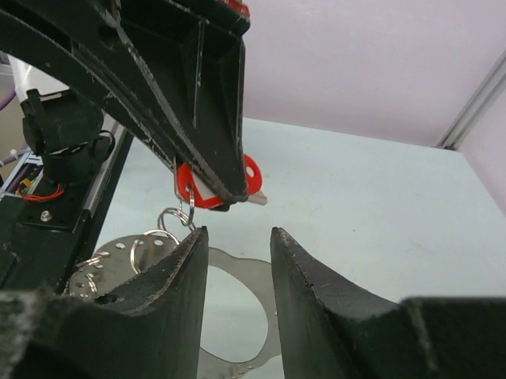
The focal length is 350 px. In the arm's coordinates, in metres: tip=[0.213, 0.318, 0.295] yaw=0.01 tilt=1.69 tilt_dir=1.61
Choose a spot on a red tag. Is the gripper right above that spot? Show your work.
Red tag: at (208, 201)
Spot straight below the gripper: below the picture
Offset right in the picture ~ -0.015 m
Offset up in the picture ~ 0.006 m
Picture right, in the arm's axes = (cos(yaw), sin(yaw)) = (cos(0.01), sin(0.01)) = (1.000, 0.010)
Picture up, in the arm's axes = (-sin(yaw), cos(yaw)) = (-0.010, 1.000)
Move = offset right * picture right + offset up * picture up = -0.015 * (1.000, 0.010) + 0.006 * (-0.010, 1.000) = (-0.015, 0.006) m
Goal = tip + move = (0.213, 0.318) + (-0.015, 0.006) = (0.198, 0.324) m
Distance to move = sqrt((-0.015)**2 + 0.006**2) = 0.016 m
Lined up (within 0.02 m)? 0.016 < 0.02, so yes
